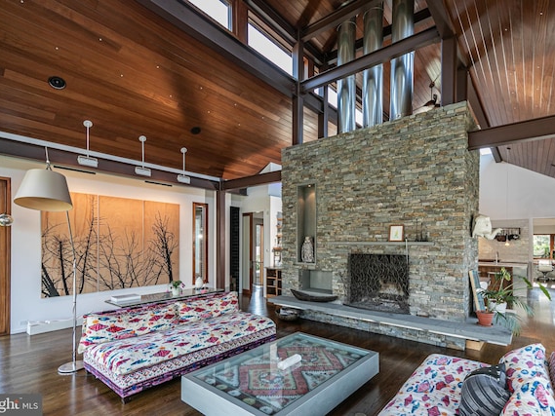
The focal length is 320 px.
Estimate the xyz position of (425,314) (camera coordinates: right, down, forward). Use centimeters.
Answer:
(216, 155, 454)

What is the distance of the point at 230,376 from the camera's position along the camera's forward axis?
2938 millimetres

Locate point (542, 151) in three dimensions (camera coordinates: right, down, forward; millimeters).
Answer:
(6010, -1280, 6995)

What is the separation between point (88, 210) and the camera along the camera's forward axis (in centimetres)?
630

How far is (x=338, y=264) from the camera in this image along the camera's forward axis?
562 centimetres

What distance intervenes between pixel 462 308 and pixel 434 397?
2.35m

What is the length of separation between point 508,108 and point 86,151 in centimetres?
775

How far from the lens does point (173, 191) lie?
25.5 ft

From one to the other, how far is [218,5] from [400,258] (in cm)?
472

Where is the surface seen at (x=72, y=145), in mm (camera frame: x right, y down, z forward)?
(-3617, -1103, 5713)

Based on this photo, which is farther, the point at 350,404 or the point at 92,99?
the point at 92,99

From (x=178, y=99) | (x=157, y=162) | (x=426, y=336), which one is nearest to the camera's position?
(x=426, y=336)

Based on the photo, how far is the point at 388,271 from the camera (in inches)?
197

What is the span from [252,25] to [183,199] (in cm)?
431

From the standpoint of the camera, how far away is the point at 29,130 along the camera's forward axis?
16.8ft

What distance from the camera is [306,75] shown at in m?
6.92

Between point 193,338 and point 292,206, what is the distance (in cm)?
332

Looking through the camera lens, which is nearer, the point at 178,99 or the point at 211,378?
the point at 211,378

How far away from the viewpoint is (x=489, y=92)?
17.5 feet

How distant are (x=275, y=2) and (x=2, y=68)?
411 centimetres

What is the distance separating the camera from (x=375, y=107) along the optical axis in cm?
572

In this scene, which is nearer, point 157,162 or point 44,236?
point 44,236

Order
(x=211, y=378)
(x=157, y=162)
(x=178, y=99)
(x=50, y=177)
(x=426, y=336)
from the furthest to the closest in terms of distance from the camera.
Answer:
(x=157, y=162) → (x=178, y=99) → (x=426, y=336) → (x=50, y=177) → (x=211, y=378)
